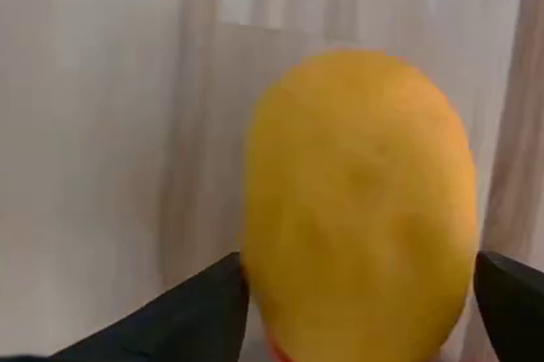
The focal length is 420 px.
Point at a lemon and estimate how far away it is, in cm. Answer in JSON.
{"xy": [359, 216], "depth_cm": 8.6}
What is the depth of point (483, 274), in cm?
10.1
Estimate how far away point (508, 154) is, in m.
0.129
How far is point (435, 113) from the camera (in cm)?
9.0
